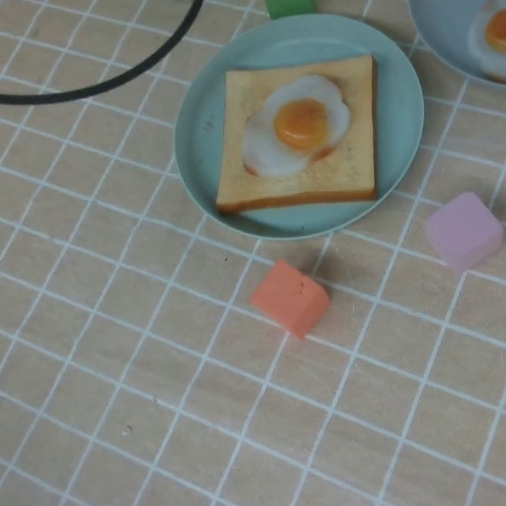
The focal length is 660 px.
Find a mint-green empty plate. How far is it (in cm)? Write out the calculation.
Pixel: (199, 137)
Endpoints: (175, 149), (424, 104)
Span in pixels = sqrt((424 - 175)**2 + (149 - 104)**2) = 253 px
True span ~ 19.1 cm
Depth = focal length * true span / span in pixels = 660 * 19.1 / 253 = 49.8 cm
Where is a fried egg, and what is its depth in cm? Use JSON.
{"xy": [298, 124], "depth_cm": 46.8}
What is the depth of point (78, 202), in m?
0.55
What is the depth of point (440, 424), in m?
0.42
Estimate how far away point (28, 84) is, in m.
0.60
